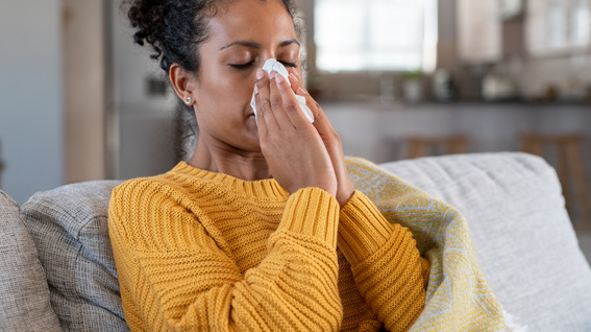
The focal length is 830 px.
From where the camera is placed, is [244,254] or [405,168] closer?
[244,254]

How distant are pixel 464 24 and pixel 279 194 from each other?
8.12 metres

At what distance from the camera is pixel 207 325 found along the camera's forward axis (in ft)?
3.28

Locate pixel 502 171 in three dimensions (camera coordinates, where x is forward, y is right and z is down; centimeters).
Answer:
(174, 44, 1)

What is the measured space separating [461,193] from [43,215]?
0.81m

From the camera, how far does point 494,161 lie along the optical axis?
179cm

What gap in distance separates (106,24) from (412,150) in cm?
297

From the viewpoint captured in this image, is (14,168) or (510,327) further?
(14,168)

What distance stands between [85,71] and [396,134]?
2752mm

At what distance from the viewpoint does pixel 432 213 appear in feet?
4.17

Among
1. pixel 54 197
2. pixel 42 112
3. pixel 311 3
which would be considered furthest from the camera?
pixel 311 3

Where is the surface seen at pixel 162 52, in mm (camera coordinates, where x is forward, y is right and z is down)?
(1450, -233, -197)

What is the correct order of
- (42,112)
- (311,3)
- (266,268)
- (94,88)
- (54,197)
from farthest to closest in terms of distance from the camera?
1. (311,3)
2. (94,88)
3. (42,112)
4. (54,197)
5. (266,268)

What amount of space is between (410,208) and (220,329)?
0.43m

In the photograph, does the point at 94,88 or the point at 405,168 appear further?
the point at 94,88

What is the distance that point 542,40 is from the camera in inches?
284

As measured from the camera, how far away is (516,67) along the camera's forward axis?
8.24 m

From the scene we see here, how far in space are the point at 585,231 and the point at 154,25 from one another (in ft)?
15.8

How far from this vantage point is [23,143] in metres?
5.03

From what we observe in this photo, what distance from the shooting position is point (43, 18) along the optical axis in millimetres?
4937

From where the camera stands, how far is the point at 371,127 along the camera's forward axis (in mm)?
6478

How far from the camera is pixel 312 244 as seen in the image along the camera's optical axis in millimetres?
1059

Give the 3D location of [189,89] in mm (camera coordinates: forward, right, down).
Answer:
(1369, -175, -126)
